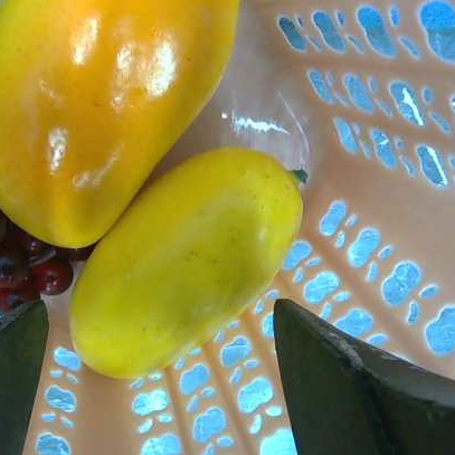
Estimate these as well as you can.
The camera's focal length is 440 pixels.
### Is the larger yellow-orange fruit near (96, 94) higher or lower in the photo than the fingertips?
higher

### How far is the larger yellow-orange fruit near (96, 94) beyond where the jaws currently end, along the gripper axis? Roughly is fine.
3 cm

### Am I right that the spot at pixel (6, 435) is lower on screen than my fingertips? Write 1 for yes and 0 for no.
1

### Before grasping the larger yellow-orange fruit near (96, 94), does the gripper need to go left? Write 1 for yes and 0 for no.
1

